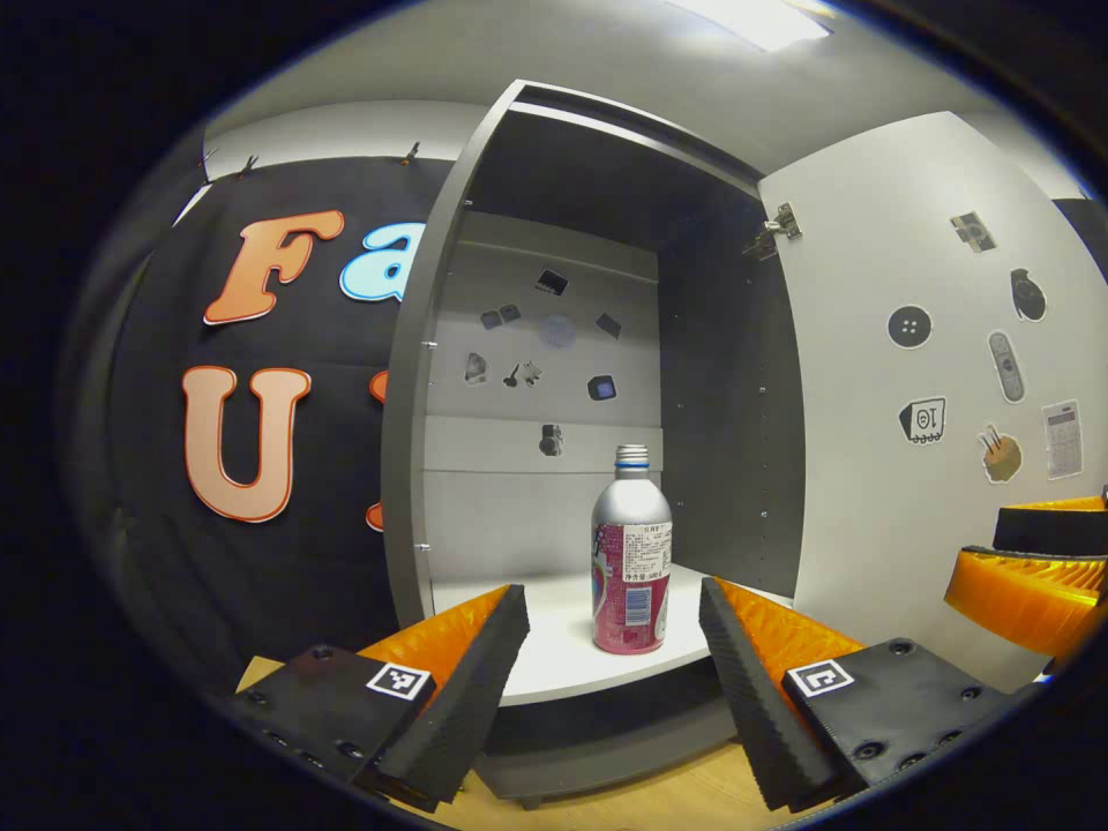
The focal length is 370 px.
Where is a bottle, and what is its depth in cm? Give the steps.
Pixel: (630, 509)
Edge pixels: (592, 549), (671, 549)
Size in pixels = 671 - 592 = 79 px
Real size ≈ 5.9 cm
Distance from the camera = focal length * real size / size in pixels = 370 * 5.9 / 79 = 27.6 cm
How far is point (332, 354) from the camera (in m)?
0.498
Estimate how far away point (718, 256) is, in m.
0.474
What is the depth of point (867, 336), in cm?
27.3
